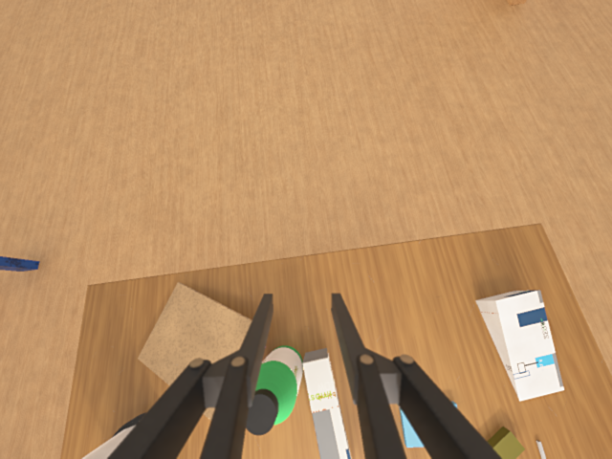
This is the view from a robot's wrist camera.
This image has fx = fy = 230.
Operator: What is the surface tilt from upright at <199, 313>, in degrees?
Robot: 74 deg.
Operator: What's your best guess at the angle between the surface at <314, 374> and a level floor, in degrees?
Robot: 0 deg.
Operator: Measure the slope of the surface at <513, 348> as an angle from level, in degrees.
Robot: 17 deg.
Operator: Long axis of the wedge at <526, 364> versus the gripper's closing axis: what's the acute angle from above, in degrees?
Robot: 78 deg.
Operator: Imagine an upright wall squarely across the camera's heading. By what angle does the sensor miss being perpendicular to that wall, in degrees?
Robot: 17 deg.
